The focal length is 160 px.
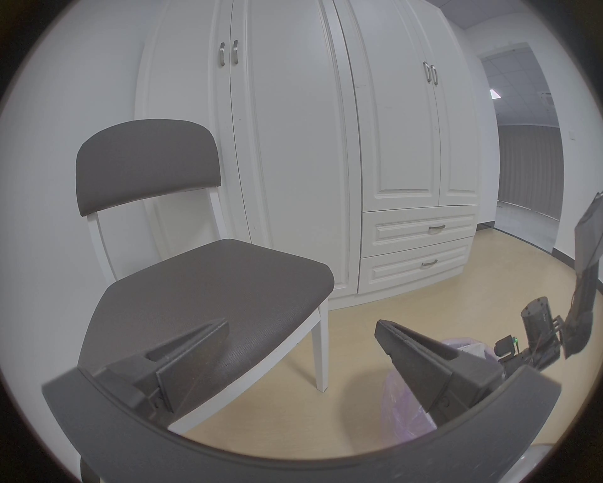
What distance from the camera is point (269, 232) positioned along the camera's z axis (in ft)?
1.791

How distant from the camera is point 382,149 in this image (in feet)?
1.585

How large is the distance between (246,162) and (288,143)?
14.2cm

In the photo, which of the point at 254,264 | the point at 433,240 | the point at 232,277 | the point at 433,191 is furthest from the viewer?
the point at 433,240

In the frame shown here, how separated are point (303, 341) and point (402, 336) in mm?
625

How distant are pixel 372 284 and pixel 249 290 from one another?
618 millimetres

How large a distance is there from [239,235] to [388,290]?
716 millimetres

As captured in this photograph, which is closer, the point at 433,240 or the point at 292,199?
the point at 292,199

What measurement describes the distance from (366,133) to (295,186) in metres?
0.305

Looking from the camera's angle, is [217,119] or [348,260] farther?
[348,260]

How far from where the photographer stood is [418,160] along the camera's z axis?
505 mm

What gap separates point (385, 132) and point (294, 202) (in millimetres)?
408

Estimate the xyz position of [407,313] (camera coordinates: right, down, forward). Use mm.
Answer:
(484, 322, 617)

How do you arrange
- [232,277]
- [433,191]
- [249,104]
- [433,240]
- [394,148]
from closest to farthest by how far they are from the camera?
[232,277]
[249,104]
[394,148]
[433,191]
[433,240]

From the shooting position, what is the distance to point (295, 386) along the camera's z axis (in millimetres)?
407

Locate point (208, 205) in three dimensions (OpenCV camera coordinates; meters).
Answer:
(-0.301, -0.122, 0.483)

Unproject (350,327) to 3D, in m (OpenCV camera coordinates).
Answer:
(0.210, 0.354, 0.616)

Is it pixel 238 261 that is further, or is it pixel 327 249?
pixel 327 249

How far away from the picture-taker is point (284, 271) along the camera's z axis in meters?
0.248

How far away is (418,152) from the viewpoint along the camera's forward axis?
49.2 centimetres

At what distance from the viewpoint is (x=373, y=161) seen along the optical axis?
1.626 ft

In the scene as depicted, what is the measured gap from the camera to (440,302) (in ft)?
2.028

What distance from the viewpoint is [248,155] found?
0.452m
